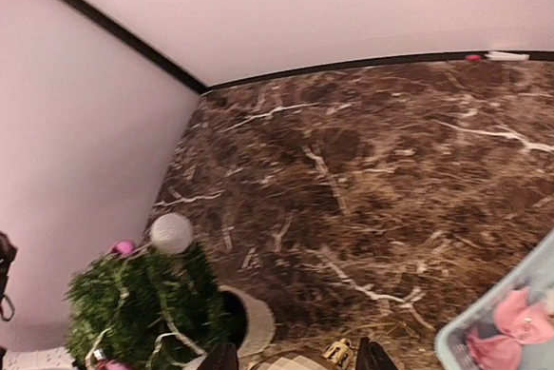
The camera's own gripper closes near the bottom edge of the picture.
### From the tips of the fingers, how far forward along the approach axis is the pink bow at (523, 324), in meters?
0.116 m more.

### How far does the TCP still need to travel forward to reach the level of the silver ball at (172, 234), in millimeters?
It's 239 mm.

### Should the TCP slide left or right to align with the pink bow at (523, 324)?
Pretty sure it's right.

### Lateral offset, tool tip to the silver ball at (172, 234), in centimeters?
It's 14.4 cm left.

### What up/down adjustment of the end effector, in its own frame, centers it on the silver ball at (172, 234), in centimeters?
You'd move 11.0 cm down.

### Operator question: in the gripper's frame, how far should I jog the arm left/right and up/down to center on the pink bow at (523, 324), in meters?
Move the gripper 0.236 m right and 0.149 m down.

